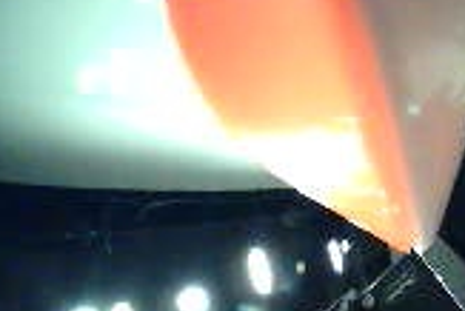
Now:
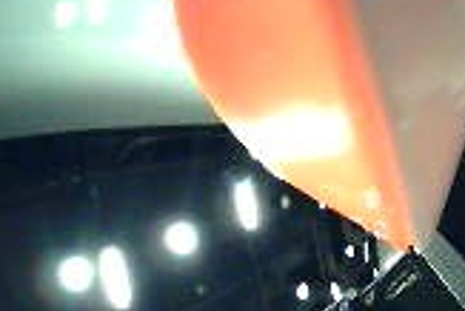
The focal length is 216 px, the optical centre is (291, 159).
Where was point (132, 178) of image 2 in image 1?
[147, 240]
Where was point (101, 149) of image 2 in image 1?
[118, 209]
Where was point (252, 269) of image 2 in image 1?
out of view
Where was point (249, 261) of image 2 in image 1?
out of view
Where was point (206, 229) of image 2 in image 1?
[218, 294]
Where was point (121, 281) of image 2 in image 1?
out of view
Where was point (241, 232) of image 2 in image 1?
[254, 297]
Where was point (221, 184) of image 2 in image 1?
[234, 250]
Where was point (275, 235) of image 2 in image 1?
[290, 300]
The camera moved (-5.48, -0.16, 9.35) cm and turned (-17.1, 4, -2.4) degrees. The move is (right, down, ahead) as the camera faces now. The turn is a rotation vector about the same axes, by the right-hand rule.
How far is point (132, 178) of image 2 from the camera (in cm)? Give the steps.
Same point in image 1: (147, 240)
Lens distortion: too large to triangulate
Estimated depth ≈ 268.0 cm
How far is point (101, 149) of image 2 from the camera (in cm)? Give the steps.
Same point in image 1: (118, 209)
Lens distortion: too large to triangulate
Estimated depth ≈ 238.0 cm
